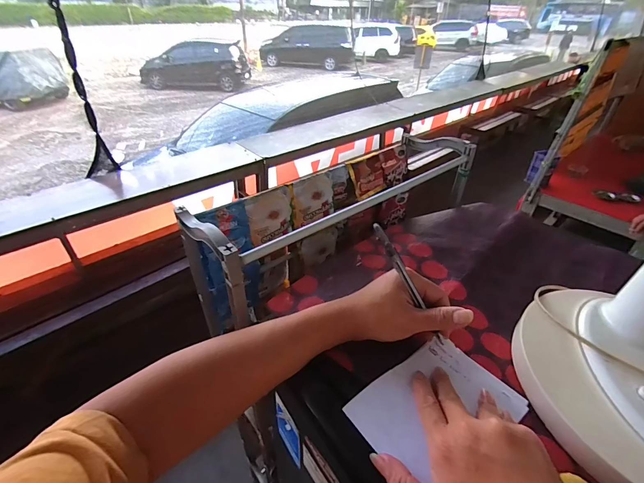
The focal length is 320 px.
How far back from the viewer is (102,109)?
1.787 metres

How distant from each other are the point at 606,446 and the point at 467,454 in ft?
0.467

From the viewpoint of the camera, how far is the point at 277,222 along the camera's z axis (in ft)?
1.729

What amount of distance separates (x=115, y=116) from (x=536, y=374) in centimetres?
225.3

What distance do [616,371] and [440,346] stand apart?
0.534 feet

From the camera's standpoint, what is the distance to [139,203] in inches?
78.51

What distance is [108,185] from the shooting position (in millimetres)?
1878

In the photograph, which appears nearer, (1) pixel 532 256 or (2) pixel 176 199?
(1) pixel 532 256

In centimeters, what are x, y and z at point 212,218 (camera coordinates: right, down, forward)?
(-15.7, -3.3, 46.2)

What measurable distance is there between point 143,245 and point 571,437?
7.256ft

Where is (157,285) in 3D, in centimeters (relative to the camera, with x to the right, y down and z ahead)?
(-89.7, 23.9, 175.8)

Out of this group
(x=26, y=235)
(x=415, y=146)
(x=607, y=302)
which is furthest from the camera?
(x=26, y=235)

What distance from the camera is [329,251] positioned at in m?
0.650

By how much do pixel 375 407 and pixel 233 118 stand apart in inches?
96.91

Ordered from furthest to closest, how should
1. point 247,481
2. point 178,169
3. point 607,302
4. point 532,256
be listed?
1. point 178,169
2. point 247,481
3. point 532,256
4. point 607,302

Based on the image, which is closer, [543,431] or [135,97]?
[543,431]

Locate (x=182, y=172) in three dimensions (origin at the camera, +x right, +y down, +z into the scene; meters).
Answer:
(-0.970, -0.480, 2.250)

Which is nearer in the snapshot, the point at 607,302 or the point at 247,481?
the point at 607,302

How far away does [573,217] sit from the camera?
1641mm

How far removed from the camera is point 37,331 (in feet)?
4.675

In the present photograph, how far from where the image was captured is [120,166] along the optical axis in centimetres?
195.4

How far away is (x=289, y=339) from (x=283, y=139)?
231.7cm

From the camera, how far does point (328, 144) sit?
2.546 metres
